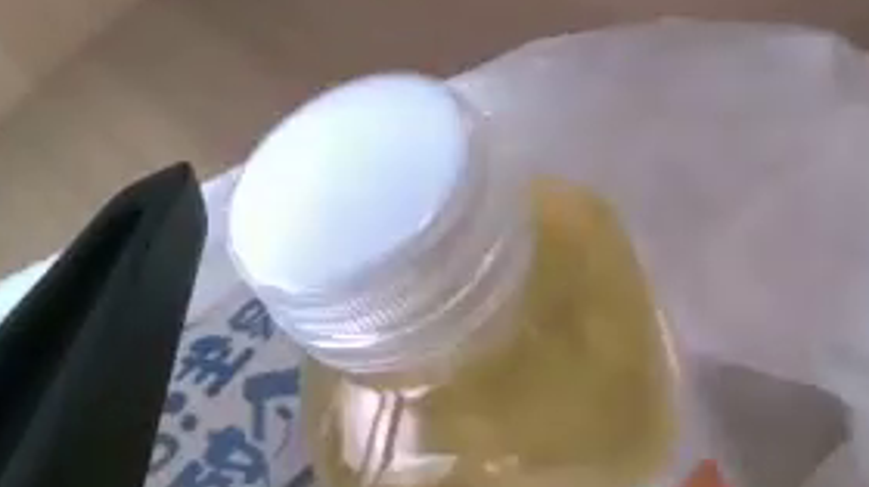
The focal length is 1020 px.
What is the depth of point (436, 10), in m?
0.491
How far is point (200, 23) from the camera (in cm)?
56.2
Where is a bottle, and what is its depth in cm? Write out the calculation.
Location: (507, 432)
Edge pixels: (325, 485), (664, 331)
Size in pixels = √((664 − 325)² + (485 − 331)²) = 372 px
Physical size ≈ 6.0 cm
Distance from the camera = focal length × physical size / size in pixels = 1020 × 6.0 / 372 = 16.5 cm
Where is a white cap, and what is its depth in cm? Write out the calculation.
Location: (377, 206)
Edge pixels: (271, 309), (489, 138)
Size in pixels = √((489 − 271)² + (309 − 138)²) = 277 px
Physical size ≈ 3.7 cm
Distance from the camera = focal length × physical size / size in pixels = 1020 × 3.7 / 277 = 13.6 cm
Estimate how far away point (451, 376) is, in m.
0.147
